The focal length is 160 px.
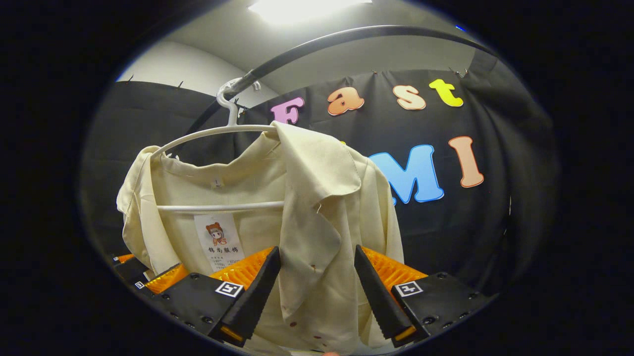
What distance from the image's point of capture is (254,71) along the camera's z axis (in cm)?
13.8

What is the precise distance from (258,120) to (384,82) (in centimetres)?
97.8

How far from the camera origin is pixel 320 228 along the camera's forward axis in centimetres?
14.9

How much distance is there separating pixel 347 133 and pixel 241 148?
0.722 meters

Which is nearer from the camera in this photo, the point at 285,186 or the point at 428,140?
the point at 285,186

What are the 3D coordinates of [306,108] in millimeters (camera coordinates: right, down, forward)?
(-79, -565, 961)

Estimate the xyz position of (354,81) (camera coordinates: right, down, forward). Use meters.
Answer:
(0.249, -0.795, 0.876)

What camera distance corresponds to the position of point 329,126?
0.878m

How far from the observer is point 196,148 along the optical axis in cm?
83.8

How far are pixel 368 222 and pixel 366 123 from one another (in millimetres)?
783

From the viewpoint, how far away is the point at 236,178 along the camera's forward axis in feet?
0.560

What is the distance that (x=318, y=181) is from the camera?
14.0 centimetres

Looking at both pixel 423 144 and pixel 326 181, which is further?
pixel 423 144

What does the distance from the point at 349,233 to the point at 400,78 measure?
117.1 cm

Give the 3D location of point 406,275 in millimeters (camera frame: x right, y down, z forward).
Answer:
(61, 73, 78)

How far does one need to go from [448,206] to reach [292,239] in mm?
791

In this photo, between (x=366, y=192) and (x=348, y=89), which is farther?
(x=348, y=89)

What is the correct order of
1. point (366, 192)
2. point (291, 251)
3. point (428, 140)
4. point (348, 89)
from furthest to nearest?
1. point (348, 89)
2. point (428, 140)
3. point (366, 192)
4. point (291, 251)

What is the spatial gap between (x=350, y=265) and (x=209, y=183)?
0.195 m

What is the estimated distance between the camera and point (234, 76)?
1463 millimetres

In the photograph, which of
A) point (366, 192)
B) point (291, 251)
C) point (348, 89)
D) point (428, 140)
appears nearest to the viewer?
point (291, 251)

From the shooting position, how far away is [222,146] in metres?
1.016

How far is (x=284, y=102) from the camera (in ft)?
3.410
